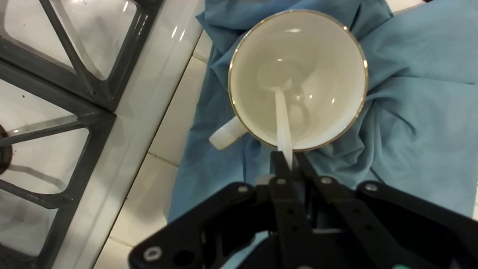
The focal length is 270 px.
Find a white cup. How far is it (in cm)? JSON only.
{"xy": [329, 127], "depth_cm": 19.6}
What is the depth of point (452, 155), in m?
0.271
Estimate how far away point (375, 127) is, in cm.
24.6
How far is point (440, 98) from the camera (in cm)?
24.4
